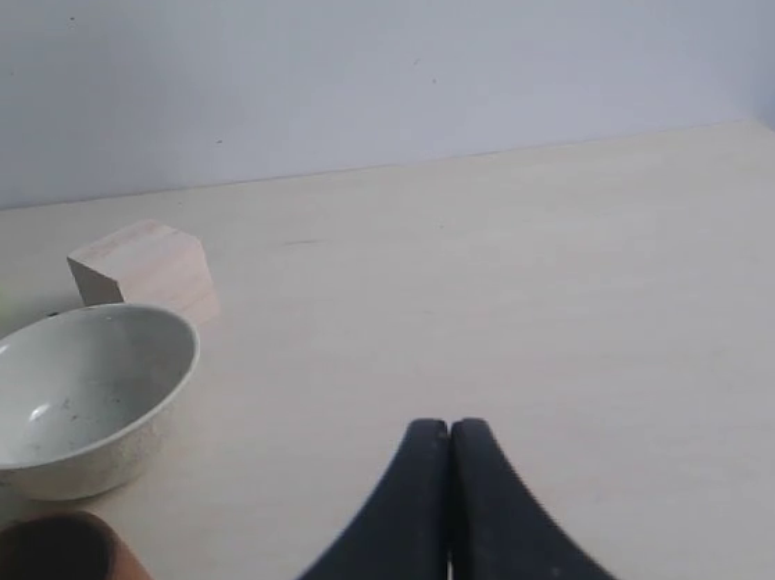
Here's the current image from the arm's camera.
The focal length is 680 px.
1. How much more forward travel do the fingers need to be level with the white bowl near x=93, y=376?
25.5 centimetres
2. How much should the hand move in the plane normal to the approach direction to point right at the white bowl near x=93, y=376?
20.0 centimetres left and 11.8 centimetres down
